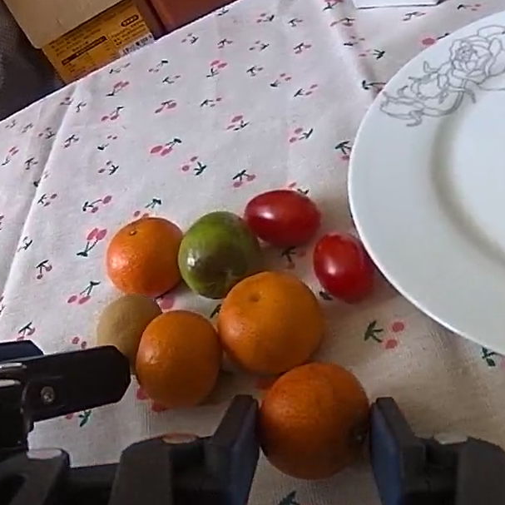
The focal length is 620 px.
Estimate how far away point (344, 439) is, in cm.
13.6
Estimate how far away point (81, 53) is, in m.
0.556
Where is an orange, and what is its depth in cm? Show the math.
Location: (317, 410)
Opposite edges: (309, 478), (316, 363)
Apparent span = sqrt((316 - 309)**2 + (478 - 363)**2) = 115 px
Actual span ~ 2.7 cm
Depth = focal length * actual span / apparent span = 620 * 2.7 / 115 = 14.6 cm
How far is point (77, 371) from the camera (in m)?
0.170
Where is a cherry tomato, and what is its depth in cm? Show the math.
Location: (344, 271)
Opposite edges: (325, 235), (360, 299)
Apparent span = sqrt((360 - 325)**2 + (299 - 235)**2) = 73 px
Actual span ~ 2.4 cm
Depth = focal length * actual span / apparent span = 620 * 2.4 / 73 = 20.4 cm
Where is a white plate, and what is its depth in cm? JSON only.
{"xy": [474, 211], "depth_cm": 20.7}
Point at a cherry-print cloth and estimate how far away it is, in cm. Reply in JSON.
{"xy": [155, 121], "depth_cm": 34.2}
